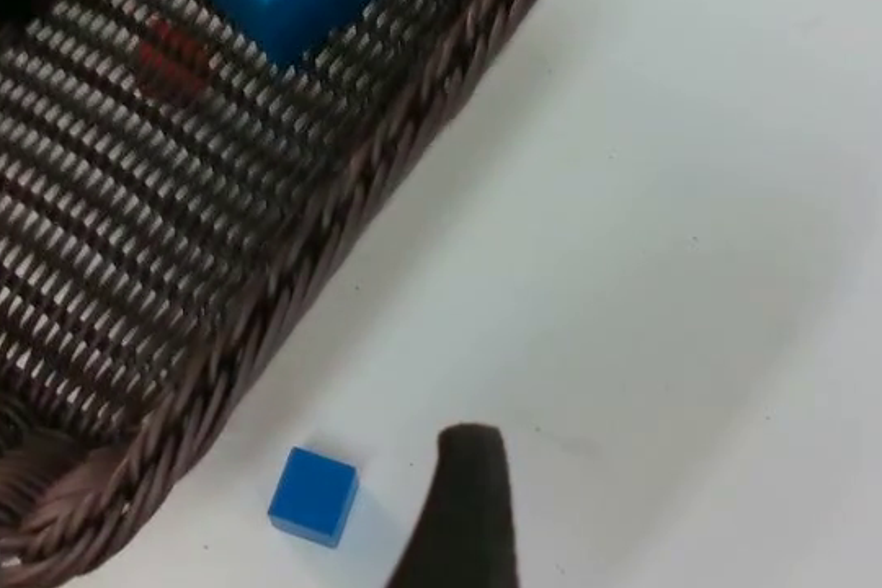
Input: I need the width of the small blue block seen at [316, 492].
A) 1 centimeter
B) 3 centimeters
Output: B
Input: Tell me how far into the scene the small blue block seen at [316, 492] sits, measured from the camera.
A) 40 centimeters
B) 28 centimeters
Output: A
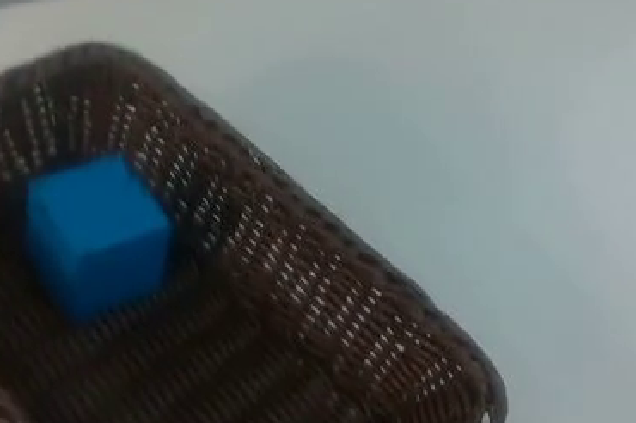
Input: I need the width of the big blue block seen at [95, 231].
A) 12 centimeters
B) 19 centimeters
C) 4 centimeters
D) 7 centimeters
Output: D
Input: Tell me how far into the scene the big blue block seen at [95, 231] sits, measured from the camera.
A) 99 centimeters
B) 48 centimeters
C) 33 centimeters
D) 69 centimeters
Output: B
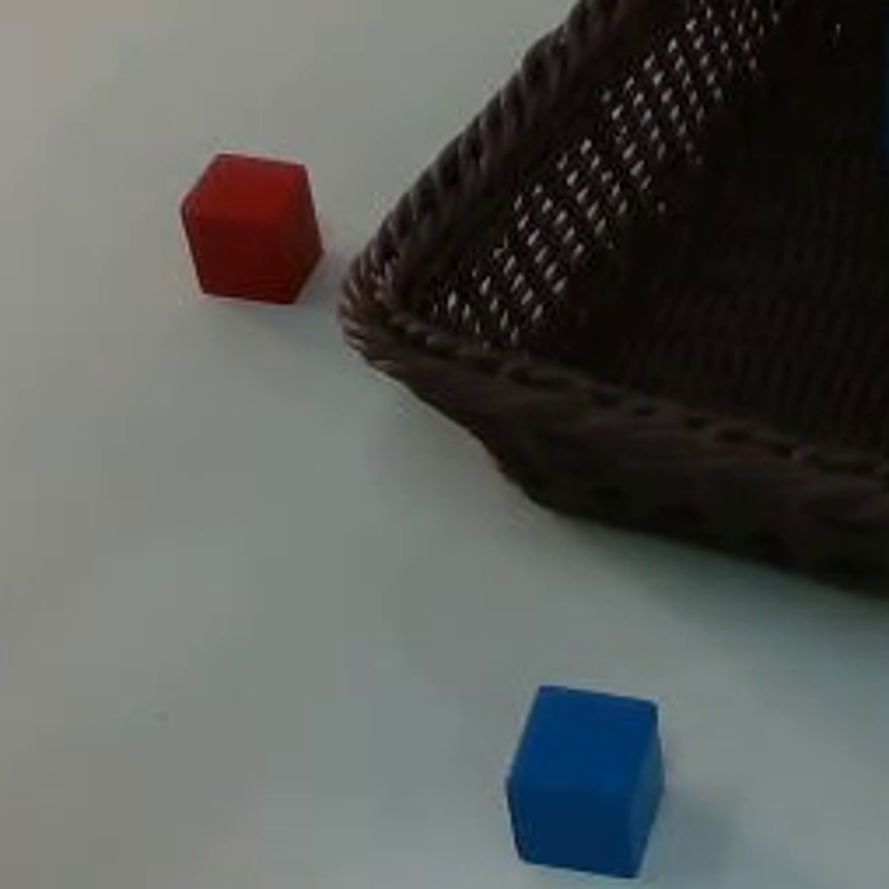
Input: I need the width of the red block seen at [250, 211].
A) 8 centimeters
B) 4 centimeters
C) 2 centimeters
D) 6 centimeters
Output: B
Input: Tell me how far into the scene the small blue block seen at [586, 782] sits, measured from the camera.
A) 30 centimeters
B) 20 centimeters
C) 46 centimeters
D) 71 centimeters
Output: C
